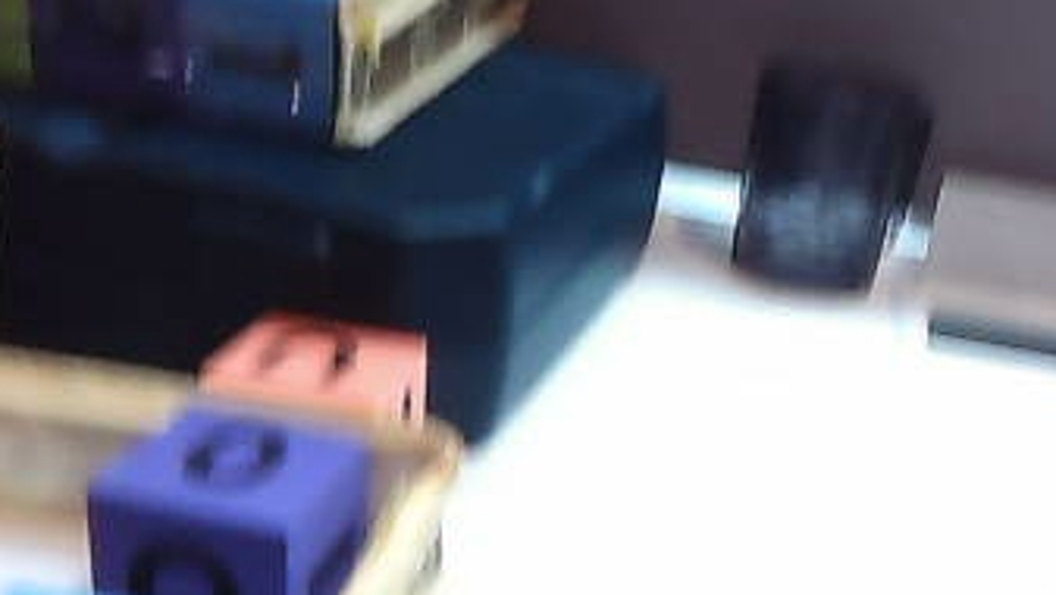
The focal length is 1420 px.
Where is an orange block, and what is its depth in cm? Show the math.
Position in the image: (308, 361)
Endpoints: (224, 350), (426, 379)
Size in pixels = sqrt((426 - 224)^2 + (379 - 350)^2) = 204 px
Real size ≈ 5.9 cm
Depth = focal length * real size / size in pixels = 1420 * 5.9 / 204 = 41.1 cm
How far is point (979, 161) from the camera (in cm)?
73.4
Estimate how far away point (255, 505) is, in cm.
34.3
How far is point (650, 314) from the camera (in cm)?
63.0
